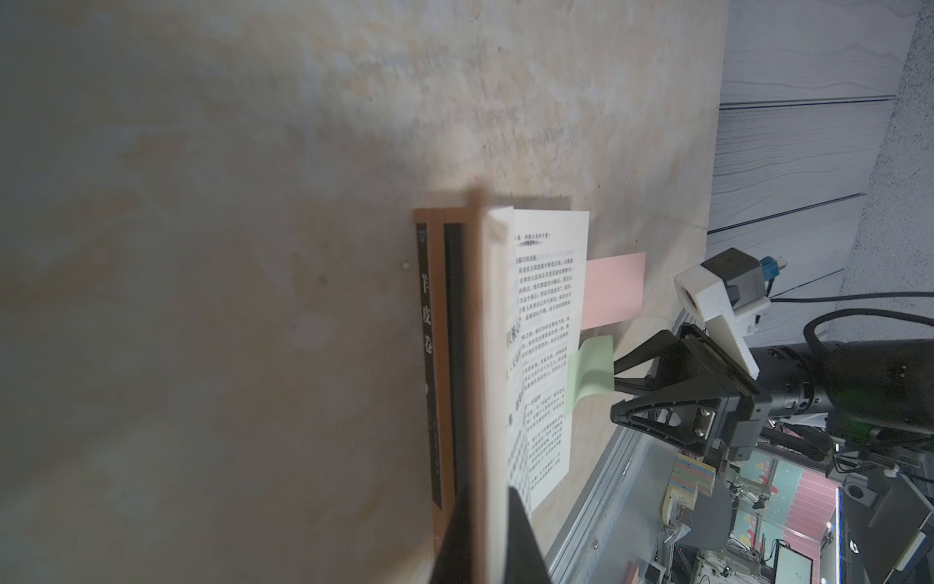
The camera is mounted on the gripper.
- tool tip to the note at [591, 374] (centimetres): 21
